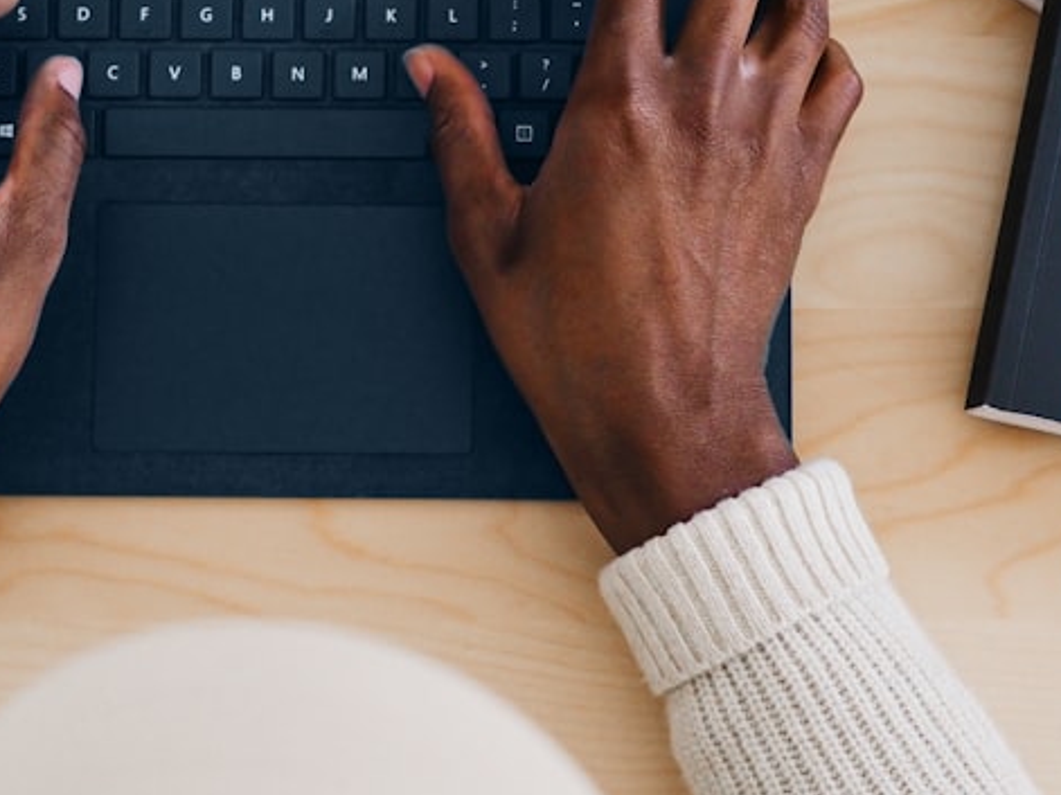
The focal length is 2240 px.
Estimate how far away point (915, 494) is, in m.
0.68
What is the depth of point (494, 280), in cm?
66.2
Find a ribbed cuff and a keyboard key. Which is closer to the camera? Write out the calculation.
Ribbed cuff: pixel (742, 573), depth ~ 62.5 cm
Keyboard key: pixel (266, 134), depth ~ 69.1 cm
Comparison: 62.5 < 69.1
Closer: ribbed cuff
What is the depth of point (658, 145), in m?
0.66
